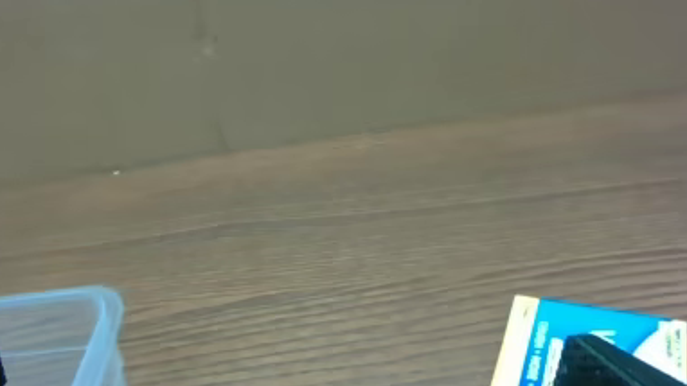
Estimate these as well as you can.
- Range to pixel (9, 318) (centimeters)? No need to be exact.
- It's 28 centimeters away.
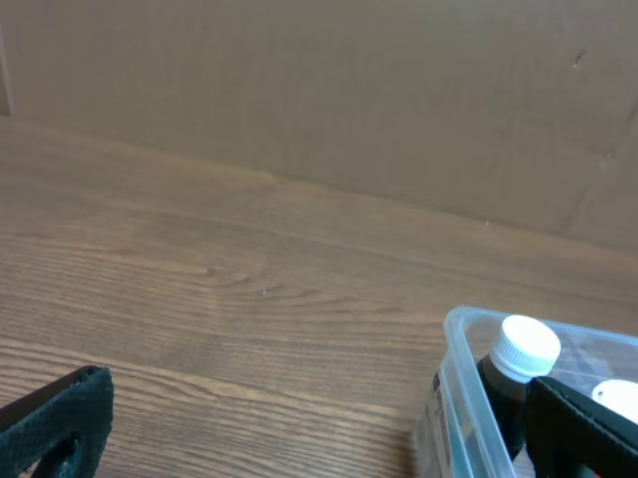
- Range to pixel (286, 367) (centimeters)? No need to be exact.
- It's 31 centimeters away.
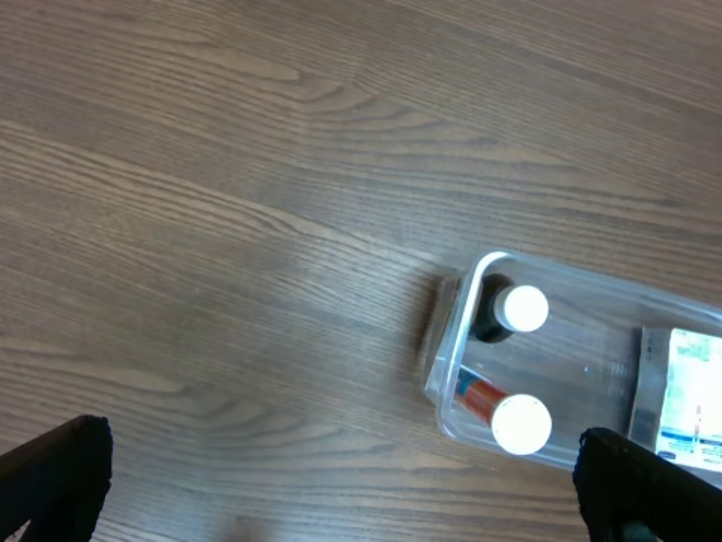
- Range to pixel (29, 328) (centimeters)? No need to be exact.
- It's 38 centimeters away.
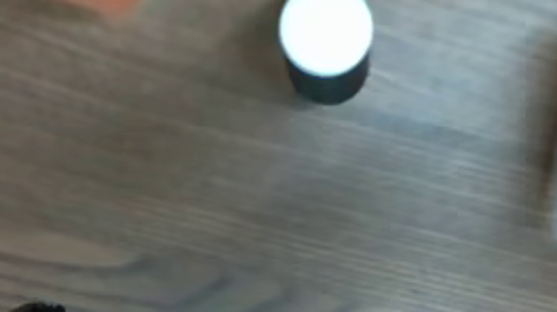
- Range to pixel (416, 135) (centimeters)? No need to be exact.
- It's 32 centimeters away.
